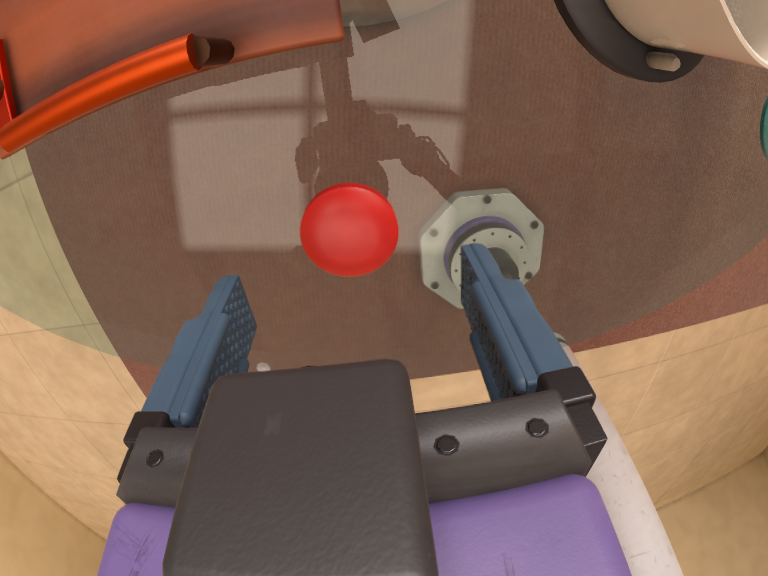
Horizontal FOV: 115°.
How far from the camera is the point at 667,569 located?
10.81 inches

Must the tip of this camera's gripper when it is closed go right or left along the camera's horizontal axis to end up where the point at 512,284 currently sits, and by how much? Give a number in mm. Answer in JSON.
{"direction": "right", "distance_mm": 56}

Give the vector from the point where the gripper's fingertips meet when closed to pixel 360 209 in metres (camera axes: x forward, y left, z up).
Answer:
(0.043, -0.001, 0.042)

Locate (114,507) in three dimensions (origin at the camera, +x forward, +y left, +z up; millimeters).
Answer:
(2096, 2094, -1706)

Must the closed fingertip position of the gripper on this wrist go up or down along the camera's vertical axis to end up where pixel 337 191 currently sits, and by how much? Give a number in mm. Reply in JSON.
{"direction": "up", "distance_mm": 51}

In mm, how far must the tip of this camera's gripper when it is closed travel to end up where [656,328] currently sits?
1644

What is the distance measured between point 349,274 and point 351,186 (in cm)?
5.3

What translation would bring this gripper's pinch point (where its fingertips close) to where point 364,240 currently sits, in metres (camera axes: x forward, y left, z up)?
(0.052, -0.002, 0.026)

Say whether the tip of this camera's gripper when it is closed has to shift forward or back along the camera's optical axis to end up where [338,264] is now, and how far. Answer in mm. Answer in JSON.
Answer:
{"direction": "forward", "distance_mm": 60}

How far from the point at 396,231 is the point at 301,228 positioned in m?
0.053

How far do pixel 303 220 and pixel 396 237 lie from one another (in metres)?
0.053

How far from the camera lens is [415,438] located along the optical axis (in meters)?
0.045

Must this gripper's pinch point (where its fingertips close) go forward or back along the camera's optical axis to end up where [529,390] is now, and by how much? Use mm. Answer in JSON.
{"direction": "back", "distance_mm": 69}

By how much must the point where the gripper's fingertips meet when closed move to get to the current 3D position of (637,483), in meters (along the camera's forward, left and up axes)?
(0.231, -0.356, -0.265)

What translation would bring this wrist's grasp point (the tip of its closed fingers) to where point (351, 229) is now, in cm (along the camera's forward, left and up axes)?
(4.8, 0.4, 3.2)

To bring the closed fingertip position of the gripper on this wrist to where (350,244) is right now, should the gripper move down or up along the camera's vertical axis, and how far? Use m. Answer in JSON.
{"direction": "up", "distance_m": 0.024}

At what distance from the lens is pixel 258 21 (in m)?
0.102

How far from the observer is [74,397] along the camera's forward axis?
137.2cm

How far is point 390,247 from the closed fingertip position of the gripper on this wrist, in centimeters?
6.5

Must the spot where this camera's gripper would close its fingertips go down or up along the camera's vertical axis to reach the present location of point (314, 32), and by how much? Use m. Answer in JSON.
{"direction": "up", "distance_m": 0.085}
